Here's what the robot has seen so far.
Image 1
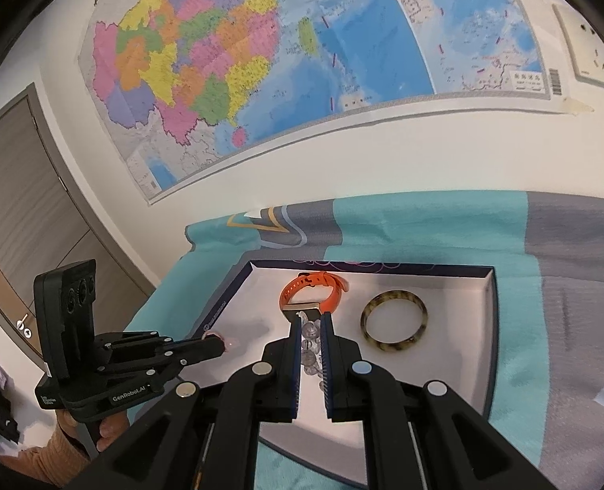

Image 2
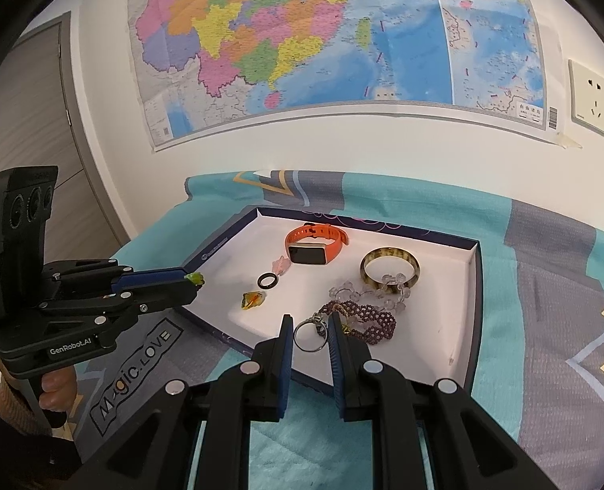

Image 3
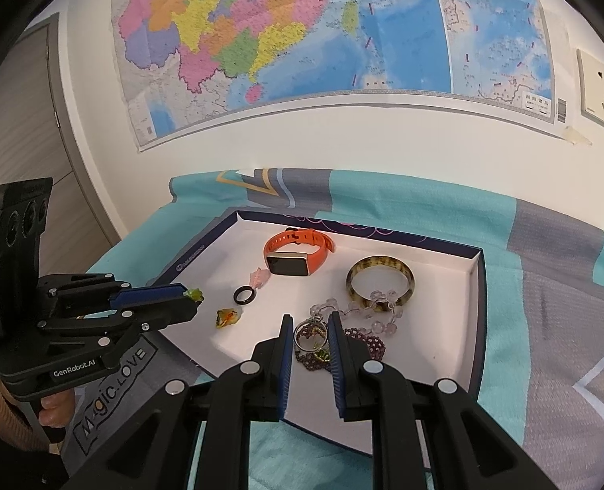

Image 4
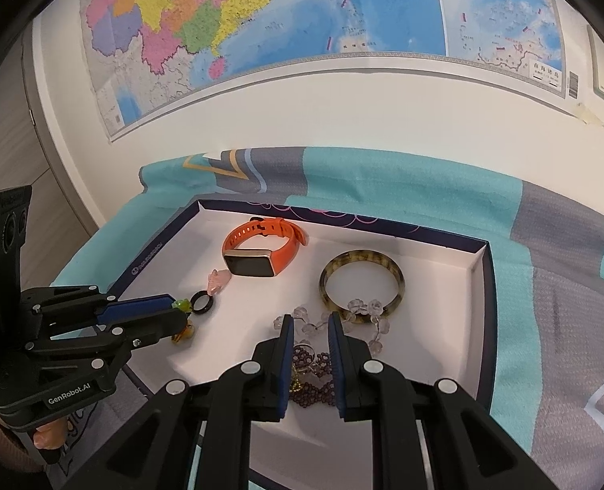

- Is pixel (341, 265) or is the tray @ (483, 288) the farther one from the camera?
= pixel (341, 265)
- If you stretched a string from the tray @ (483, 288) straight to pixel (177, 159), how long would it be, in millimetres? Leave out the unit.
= 490
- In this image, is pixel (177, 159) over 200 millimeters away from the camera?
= yes
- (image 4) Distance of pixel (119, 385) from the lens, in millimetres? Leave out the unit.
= 138
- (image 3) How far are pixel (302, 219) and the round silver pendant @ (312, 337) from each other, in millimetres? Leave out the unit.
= 139
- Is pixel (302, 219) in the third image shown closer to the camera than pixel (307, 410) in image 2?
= no
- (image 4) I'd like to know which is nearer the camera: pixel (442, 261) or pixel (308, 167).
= pixel (442, 261)
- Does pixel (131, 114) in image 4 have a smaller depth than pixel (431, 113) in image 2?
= no
